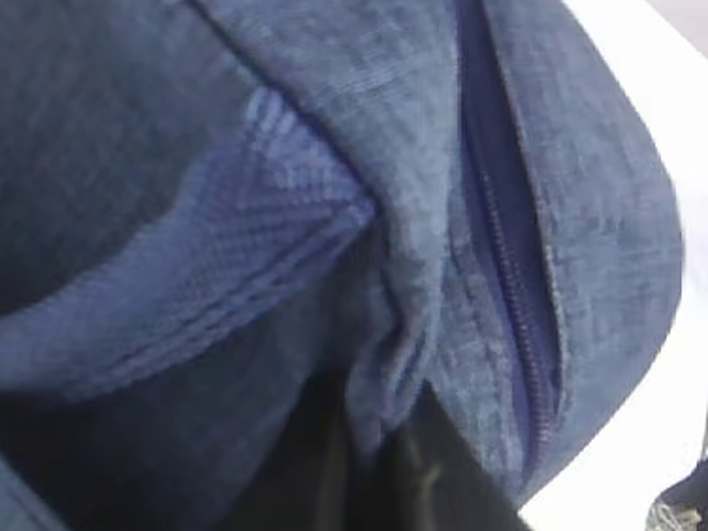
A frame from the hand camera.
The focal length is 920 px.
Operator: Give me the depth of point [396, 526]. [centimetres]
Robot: 9
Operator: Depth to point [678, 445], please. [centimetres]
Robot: 47
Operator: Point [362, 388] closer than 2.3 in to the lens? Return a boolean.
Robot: False
